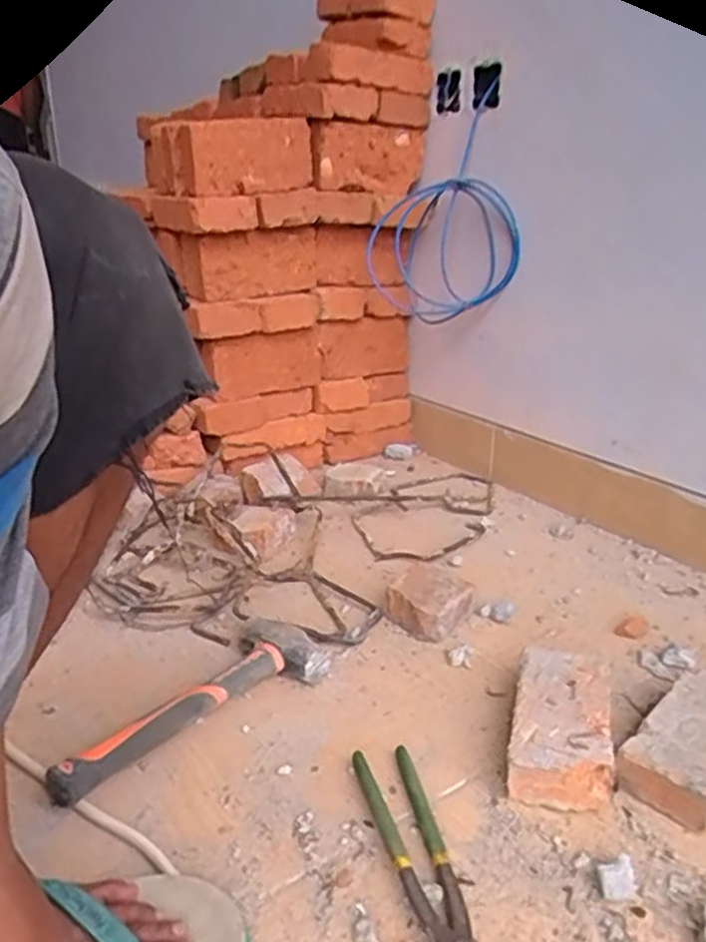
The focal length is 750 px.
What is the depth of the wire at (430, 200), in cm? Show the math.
Edges: (483, 103), (426, 324)
True size: about 33.3 cm
Apparent size = sqrt((483 - 426)^2 + (324 - 103)^2) = 228 px
Depth = focal length * true size / apparent size = 750 * 33.3 / 228 = 109.5 cm
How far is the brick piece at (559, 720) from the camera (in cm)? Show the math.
Edges: (559, 650), (559, 811)
True size: about 14.6 cm
Apparent size = 811 - 650 = 161 px
Depth = focal length * true size / apparent size = 750 * 14.6 / 161 = 68.0 cm
